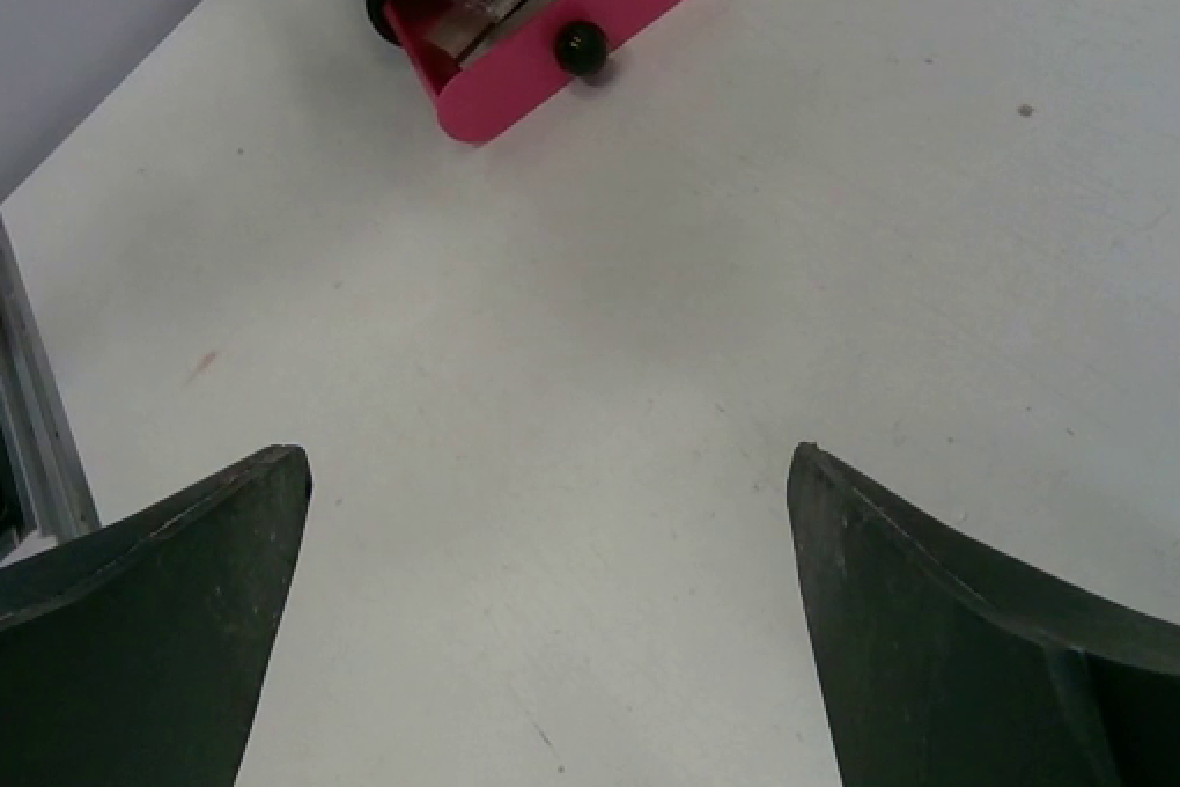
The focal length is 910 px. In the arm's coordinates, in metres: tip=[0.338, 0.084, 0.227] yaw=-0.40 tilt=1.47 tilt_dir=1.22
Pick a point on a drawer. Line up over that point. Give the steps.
Drawer: pixel (554, 19)
Spot straight below the gripper: (830, 717)
Gap right in the picture: about -0.090 m
Gap up in the picture: about 0.359 m
Picture right, in the arm's axes = (cos(yaw), sin(yaw)) = (cos(-0.40), sin(-0.40)) = (0.921, -0.389)
Picture up, in the arm's axes = (-sin(yaw), cos(yaw)) = (0.389, 0.921)
Move = gap right * picture right + gap up * picture up = -0.090 * (0.921, -0.389) + 0.359 * (0.389, 0.921) = (0.057, 0.366) m
Goal = tip + move = (0.338, 0.084) + (0.057, 0.366) = (0.395, 0.450) m
Length of the move = sqrt(0.057^2 + 0.366^2) = 0.370 m
Lined up to begin with (within 0.02 m)? 0.370 >= 0.02, so no
